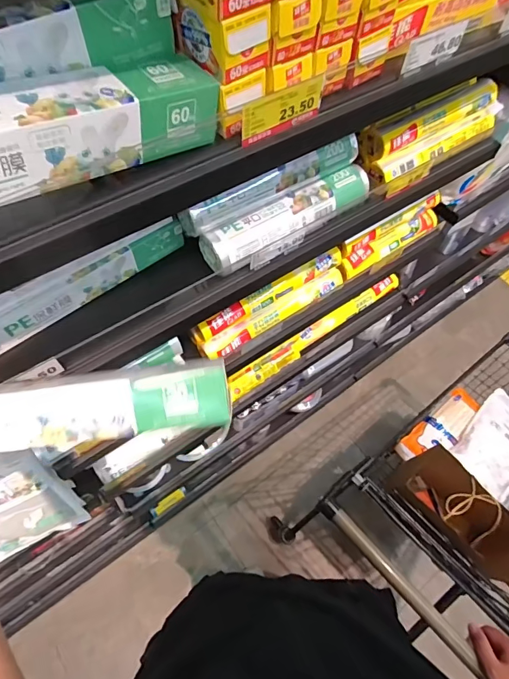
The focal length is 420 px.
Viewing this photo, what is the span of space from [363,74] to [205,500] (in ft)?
4.72

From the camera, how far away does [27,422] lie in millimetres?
323

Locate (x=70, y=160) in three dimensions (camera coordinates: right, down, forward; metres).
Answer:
(-0.133, -0.130, 0.306)

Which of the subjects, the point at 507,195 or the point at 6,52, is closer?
the point at 6,52

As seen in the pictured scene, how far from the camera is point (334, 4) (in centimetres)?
35.2

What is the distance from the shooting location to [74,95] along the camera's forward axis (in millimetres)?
295

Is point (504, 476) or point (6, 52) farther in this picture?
point (504, 476)

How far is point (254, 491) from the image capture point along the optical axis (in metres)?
1.56

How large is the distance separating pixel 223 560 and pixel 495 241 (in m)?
1.48

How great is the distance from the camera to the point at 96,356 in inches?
19.59

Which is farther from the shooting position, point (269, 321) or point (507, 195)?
point (507, 195)

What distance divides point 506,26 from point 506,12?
2.3cm

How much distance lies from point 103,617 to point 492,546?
1.21 m

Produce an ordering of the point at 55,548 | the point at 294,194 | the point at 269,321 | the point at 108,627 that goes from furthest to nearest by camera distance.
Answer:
the point at 108,627 > the point at 55,548 > the point at 269,321 > the point at 294,194

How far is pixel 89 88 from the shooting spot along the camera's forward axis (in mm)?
303

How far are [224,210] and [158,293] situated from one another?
0.561 feet

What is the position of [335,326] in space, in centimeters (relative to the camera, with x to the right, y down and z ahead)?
(20.4, -3.2, 104.3)

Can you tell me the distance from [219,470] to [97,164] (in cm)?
125.9

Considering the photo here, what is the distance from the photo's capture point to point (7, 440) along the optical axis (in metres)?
0.33

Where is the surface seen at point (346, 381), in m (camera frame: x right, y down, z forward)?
(0.357, 0.163, 1.614)

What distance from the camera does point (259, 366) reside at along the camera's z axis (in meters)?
0.95

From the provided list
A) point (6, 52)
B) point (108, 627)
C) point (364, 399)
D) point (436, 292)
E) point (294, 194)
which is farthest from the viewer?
point (364, 399)

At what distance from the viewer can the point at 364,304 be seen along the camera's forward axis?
3.513 ft
